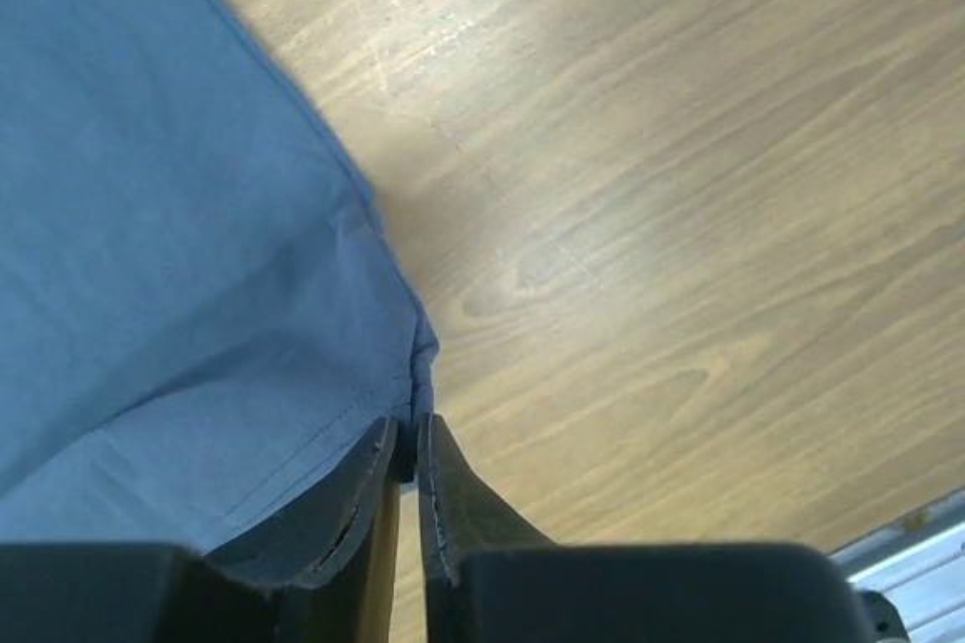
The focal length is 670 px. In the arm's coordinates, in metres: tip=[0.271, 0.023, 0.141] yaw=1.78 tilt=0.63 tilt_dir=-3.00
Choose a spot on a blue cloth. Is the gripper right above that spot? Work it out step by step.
Blue cloth: pixel (158, 315)
Spot straight below the gripper: (406, 327)
Error right in the image ≈ -0.094 m
Error up in the image ≈ 0.008 m
Image right, in the arm's axes = (cos(yaw), sin(yaw)) = (cos(1.78), sin(1.78)) = (-0.208, 0.978)
Image up, in the arm's axes = (-sin(yaw), cos(yaw)) = (-0.978, -0.208)
Move = error right · image right + error up · image up = -0.094 · (-0.208, 0.978) + 0.008 · (-0.978, -0.208) = (0.012, -0.094) m
Target = tip + move = (0.271, 0.023) + (0.012, -0.094) = (0.283, -0.071) m
Length of the move = √(0.012² + (-0.094)²) = 0.095 m
Lined up (within 0.02 m)? 0.095 ≥ 0.02, so no
